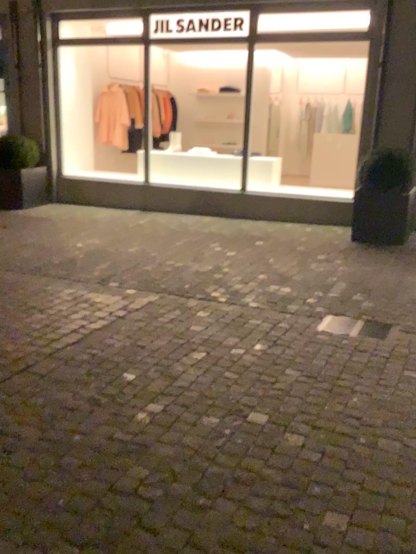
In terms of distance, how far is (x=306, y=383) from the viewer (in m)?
3.16

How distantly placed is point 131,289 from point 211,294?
685 millimetres

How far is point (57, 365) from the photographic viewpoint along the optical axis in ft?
11.0

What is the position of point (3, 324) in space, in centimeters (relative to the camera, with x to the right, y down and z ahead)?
(-140, 33, 397)

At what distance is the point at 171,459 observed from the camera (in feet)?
7.99

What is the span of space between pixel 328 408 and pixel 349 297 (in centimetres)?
203

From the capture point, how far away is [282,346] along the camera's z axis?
3709 millimetres

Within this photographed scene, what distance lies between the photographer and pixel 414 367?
11.2 ft

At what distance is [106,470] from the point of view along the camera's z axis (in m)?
2.36

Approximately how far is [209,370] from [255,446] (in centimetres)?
83

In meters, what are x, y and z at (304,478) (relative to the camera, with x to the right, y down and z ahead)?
(0.39, 0.81, 2.32)

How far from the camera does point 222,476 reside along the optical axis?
2331 mm

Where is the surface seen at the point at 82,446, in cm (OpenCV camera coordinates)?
(-55, 74, 253)

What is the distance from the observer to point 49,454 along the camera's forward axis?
8.09 feet

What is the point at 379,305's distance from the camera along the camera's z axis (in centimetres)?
457
